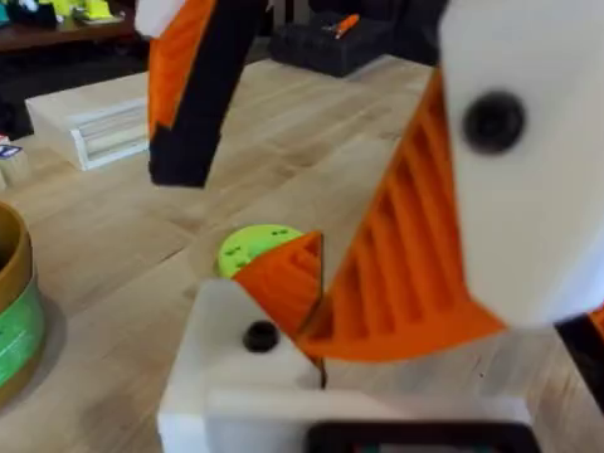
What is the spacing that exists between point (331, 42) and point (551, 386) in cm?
71.8

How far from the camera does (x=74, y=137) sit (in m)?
0.530

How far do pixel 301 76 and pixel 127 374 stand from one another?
2.277 feet

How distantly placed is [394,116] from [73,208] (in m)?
0.506

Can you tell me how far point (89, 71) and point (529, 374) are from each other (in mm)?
3334

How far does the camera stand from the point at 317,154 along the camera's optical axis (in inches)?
24.88

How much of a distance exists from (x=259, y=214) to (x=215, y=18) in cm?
34.4

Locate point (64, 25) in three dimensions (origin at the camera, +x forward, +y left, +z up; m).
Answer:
(1.416, 0.716, 0.606)

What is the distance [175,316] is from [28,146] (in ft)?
1.201

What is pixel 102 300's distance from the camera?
0.390 metres

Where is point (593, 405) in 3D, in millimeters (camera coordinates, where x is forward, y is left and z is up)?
(330, -215, -133)

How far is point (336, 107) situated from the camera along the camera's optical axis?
2.544 ft

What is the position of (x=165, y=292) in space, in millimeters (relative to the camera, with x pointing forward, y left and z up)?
(401, 118, -57)

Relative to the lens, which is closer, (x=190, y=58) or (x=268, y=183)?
(x=190, y=58)

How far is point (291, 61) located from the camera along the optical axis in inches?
36.54

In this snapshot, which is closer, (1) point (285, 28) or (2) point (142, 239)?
(2) point (142, 239)

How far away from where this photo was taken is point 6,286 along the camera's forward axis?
266mm

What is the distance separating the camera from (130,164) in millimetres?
578

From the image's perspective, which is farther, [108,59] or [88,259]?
[108,59]

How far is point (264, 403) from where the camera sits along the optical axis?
9.6cm

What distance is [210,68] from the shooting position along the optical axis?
173mm

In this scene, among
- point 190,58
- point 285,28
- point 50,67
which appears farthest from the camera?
point 50,67

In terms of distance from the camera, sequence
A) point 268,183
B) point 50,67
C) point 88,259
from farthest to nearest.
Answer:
point 50,67, point 268,183, point 88,259
